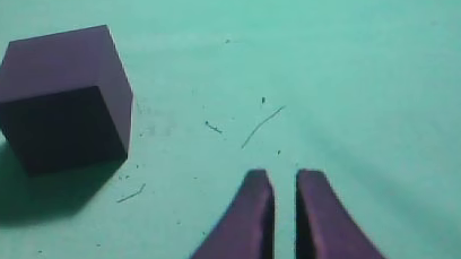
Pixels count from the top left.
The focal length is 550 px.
Determine if the end effector, advanced 10 centimetres along its pointing direction, would still be short of the cube block at [62, 95]. Reply YES or NO. Answer: YES
The cube block at [62, 95] - right of the hand or not? Reply YES or NO. Answer: NO
